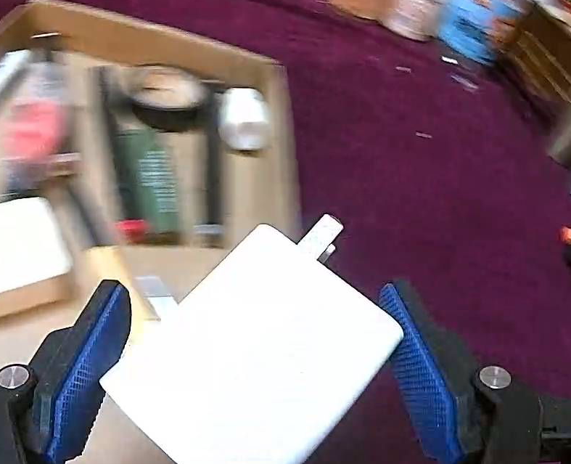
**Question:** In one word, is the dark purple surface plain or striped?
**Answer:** Plain

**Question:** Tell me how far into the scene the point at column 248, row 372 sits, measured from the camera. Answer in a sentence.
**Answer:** Looking through the camera, the point at column 248, row 372 is about 3.5 inches away.

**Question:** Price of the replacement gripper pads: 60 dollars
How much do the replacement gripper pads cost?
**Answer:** The replacement gripper pads cost 60 dollars.

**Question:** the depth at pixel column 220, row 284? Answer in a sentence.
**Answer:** The estimated depth of pixel column 220, row 284 from the camera is 3.9 inches.

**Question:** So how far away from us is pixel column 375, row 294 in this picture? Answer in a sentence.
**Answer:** In this image, the depth of pixel column 375, row 294 is roughly 10.4 inches.

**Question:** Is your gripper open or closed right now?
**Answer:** Closed around a white object

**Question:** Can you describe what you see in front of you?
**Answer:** A white, blocky object with a small protruding end is between two blue-padded gripper fingers, above a dark purple surface. To the left is an open box or tray with compartments holding assorted items, including a roll of black tape and some tools. A few other blurry objects sit near the top and right edges.

